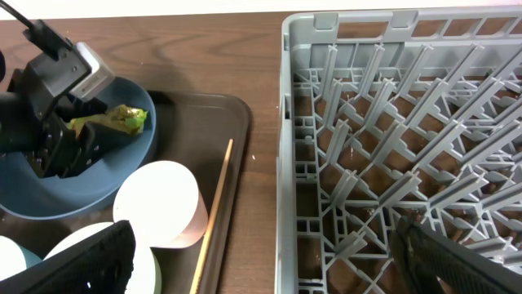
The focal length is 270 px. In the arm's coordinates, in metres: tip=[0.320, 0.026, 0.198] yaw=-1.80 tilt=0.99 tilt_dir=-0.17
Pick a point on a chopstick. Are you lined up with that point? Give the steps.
Chopstick: at (207, 236)
Where the gripper would land if lowered vertically: (273, 281)
Error right in the image ≈ -0.074 m
Error up in the image ≈ 0.049 m
Image right, in the arm's axes = (cos(yaw), sin(yaw)) = (cos(-1.80), sin(-1.80)) = (-0.227, -0.974)
Image up, in the arm's axes = (-sin(yaw), cos(yaw)) = (0.974, -0.227)
Move = error right × image right + error up × image up = -0.074 × (-0.227, -0.974) + 0.049 × (0.974, -0.227) = (0.065, 0.061) m
Target = tip + move = (0.320, 0.026) + (0.065, 0.061) = (0.385, 0.087) m
Length of the move = √(0.065² + 0.061²) = 0.089 m
Lined up (within 0.02 m)? 0.089 ≥ 0.02, so no
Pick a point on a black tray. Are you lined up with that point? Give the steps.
Black tray: at (201, 119)
Where the gripper would land if lowered vertically: (273, 281)
Error right in the image ≈ -0.100 m
Error up in the image ≈ 0.211 m
Image right, in the arm's axes = (cos(yaw), sin(yaw)) = (cos(-1.80), sin(-1.80)) = (-0.227, -0.974)
Image up, in the arm's axes = (-sin(yaw), cos(yaw)) = (0.974, -0.227)
Move = error right × image right + error up × image up = -0.100 × (-0.227, -0.974) + 0.211 × (0.974, -0.227) = (0.228, 0.050) m
Target = tip + move = (0.320, 0.026) + (0.228, 0.050) = (0.548, 0.076) m
Length of the move = √(0.228² + 0.050²) = 0.233 m
Lined up (within 0.02 m)? 0.233 ≥ 0.02, so no
